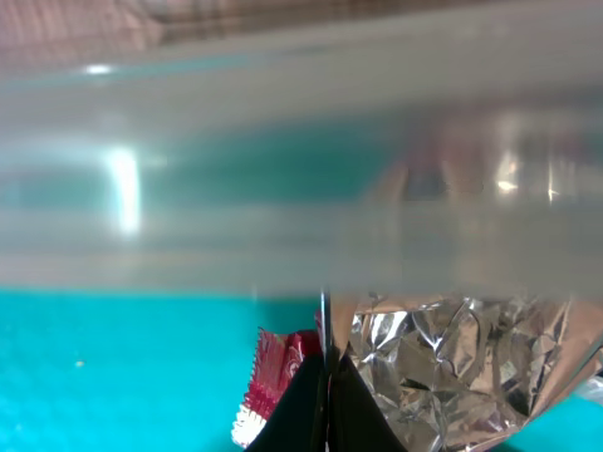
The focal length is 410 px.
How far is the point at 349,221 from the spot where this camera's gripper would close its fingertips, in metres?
0.047

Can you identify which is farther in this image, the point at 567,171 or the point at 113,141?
the point at 113,141

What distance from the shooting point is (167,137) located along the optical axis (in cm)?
12.5

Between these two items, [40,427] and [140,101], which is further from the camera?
[40,427]

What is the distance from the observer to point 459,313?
0.393 feet

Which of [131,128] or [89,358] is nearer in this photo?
[131,128]

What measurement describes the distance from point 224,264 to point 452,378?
0.267 feet

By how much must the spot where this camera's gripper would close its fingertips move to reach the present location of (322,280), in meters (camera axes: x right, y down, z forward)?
(0.001, -0.016, 0.038)

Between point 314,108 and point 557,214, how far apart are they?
76 mm

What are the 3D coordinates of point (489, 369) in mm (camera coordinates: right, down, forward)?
(57, 44, 120)

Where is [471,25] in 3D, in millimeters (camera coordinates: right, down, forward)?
(41, -48, 95)

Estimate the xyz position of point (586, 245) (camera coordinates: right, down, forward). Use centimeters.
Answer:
(8.3, 0.6, 11.3)

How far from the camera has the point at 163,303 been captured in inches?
5.93

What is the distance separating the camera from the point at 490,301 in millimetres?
119

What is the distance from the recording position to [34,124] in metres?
0.133

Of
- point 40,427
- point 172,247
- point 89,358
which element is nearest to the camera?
point 172,247

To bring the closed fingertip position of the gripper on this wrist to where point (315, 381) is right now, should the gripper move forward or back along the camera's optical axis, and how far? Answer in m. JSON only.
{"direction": "back", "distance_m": 0.019}

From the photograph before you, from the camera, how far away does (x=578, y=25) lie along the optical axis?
8.8cm

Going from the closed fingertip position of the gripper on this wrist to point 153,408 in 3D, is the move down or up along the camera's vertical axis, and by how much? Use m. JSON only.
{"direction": "down", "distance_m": 0.043}

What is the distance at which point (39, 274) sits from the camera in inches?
6.26

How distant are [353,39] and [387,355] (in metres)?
0.090

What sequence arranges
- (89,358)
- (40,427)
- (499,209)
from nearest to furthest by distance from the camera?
(499,209) < (89,358) < (40,427)

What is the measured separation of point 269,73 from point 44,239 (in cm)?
10.4

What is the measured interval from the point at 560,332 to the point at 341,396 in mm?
84

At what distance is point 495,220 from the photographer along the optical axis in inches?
4.57

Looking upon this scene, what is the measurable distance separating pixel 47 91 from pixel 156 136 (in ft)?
0.116

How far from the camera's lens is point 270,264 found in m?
0.136
